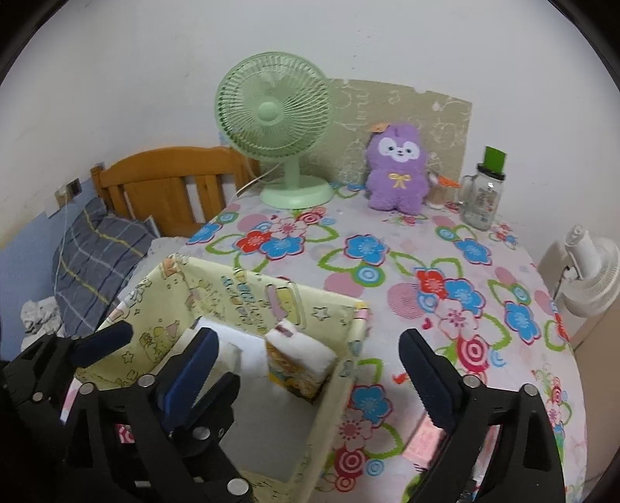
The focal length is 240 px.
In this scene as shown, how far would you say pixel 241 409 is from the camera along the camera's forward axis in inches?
7.18

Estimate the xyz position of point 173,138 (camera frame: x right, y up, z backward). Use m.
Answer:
(-0.453, 0.425, -0.622)

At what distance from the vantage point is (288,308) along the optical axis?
0.621 feet

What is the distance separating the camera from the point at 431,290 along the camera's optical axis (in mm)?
303

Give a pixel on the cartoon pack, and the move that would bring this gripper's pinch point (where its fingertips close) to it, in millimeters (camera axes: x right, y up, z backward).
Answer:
[298,360], offset (-7, -26, -19)

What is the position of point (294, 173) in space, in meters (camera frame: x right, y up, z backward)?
(-0.031, 0.205, -0.509)

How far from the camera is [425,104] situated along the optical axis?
0.424 m

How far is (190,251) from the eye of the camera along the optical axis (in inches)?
15.20

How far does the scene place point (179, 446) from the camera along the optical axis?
6.0 cm

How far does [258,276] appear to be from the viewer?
0.620 ft

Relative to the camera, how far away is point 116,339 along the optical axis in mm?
119

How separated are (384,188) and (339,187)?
0.158 metres

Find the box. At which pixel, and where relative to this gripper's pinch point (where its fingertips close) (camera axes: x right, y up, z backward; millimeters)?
[248, 294], offset (-52, 11, -70)

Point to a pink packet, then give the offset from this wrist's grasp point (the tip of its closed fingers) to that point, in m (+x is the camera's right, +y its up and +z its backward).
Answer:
[422, 437], offset (0.104, -0.122, -0.028)

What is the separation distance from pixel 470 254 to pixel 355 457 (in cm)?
38.1

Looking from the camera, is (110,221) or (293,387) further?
(110,221)

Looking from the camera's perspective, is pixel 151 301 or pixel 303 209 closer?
pixel 151 301

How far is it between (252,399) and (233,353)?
0.053 metres

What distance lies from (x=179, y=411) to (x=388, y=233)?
0.414m

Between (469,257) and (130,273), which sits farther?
(130,273)
